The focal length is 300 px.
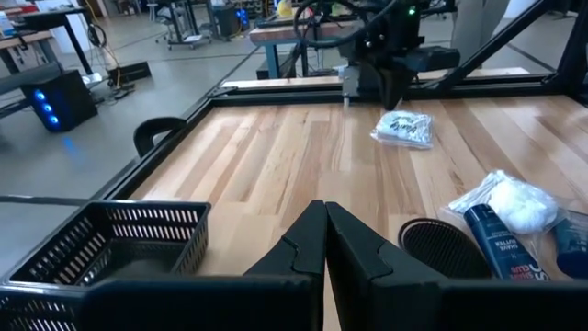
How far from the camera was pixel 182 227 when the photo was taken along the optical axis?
337 mm

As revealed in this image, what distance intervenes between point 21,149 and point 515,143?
355.5 centimetres

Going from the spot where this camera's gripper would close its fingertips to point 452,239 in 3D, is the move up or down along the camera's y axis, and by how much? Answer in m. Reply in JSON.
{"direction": "down", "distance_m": 0.055}

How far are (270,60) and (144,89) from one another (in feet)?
8.90

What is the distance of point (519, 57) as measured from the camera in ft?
9.87

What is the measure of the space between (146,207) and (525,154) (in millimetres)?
511

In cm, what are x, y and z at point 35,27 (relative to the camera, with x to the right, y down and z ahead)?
(-281.6, -152.4, 319.1)

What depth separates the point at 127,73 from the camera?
381.7 cm

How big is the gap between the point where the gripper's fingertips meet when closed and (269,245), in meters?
0.24

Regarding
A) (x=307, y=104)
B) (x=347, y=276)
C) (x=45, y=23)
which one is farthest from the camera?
(x=45, y=23)

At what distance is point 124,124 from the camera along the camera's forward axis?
9.440 feet

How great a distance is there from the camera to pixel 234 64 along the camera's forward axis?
13.451 ft

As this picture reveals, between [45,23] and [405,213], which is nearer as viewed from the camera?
[405,213]

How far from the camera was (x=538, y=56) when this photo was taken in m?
2.96

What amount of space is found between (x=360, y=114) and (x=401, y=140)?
132 mm

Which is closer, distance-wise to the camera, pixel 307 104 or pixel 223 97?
pixel 307 104

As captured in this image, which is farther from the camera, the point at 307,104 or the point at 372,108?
the point at 307,104

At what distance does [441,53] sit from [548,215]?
203 mm

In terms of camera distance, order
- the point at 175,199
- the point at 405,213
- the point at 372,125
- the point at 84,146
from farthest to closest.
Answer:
the point at 84,146 > the point at 372,125 > the point at 175,199 > the point at 405,213

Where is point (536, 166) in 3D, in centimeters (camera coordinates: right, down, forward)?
(32.4, -0.2, 39.8)

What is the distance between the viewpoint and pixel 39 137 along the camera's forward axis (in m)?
2.85

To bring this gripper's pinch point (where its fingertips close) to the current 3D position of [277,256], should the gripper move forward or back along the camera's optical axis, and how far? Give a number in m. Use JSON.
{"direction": "back", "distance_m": 0.043}

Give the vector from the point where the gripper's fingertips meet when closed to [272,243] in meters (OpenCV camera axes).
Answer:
(-0.037, 0.066, 0.229)

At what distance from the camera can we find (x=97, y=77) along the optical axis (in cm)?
364.7

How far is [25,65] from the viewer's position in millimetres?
3448

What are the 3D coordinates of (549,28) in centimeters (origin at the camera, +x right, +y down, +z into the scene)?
(321.6, -176.3, 373.7)

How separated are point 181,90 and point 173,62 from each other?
145.1cm
